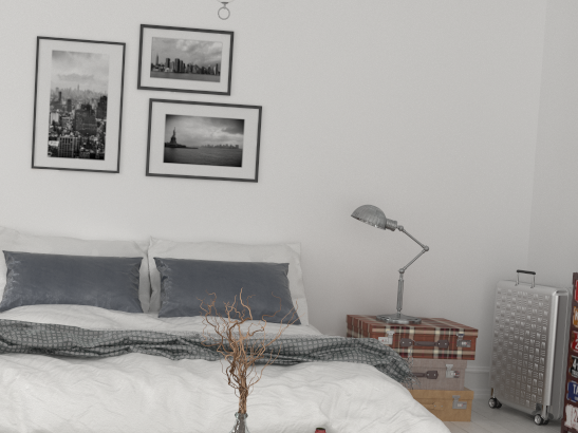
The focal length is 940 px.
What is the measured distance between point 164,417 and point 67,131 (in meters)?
2.68

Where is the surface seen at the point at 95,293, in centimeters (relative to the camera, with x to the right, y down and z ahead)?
(-108, 43, 514)

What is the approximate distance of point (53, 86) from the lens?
571 centimetres

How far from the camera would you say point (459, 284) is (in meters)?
6.37

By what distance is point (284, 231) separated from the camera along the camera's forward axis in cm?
609

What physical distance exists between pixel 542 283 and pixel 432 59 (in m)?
1.62

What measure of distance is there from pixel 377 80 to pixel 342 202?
82 cm

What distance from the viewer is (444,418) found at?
5.61 m

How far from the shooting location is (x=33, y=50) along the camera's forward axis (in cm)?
569

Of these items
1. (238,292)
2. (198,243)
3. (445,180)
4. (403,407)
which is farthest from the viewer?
(445,180)

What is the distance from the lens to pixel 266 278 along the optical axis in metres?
5.48

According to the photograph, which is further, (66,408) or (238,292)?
(238,292)

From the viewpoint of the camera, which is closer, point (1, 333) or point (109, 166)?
point (1, 333)

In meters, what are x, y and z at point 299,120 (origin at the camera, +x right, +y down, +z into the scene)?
(0.06, -0.61, 6.09)

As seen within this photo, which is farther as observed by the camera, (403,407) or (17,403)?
(403,407)

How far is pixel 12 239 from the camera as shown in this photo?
18.0 feet

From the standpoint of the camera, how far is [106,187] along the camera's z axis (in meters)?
5.81

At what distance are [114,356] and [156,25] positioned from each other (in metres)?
2.59

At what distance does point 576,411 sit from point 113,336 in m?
2.64

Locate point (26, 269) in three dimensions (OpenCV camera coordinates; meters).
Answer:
(-1.47, 0.30, 5.15)

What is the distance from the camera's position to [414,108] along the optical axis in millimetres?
6272

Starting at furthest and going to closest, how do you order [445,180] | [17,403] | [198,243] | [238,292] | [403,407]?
[445,180]
[198,243]
[238,292]
[403,407]
[17,403]

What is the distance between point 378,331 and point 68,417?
2442 millimetres
